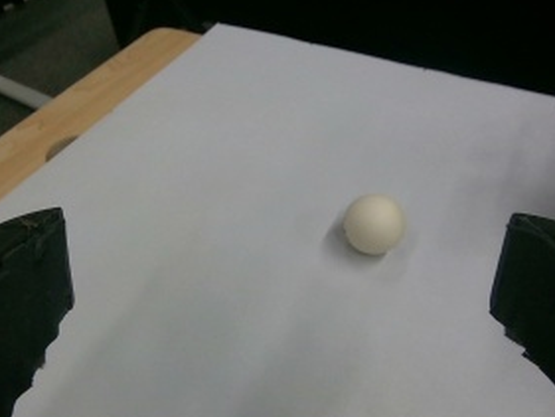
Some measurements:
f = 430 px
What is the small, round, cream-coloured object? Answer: A ball
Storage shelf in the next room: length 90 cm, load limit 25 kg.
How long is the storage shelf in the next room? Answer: The storage shelf in the next room is 90 cm long.
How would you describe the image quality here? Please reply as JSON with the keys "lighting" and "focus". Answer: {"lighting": "dim", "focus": "slightly soft"}
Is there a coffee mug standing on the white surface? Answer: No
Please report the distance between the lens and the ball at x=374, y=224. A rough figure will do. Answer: 274 mm
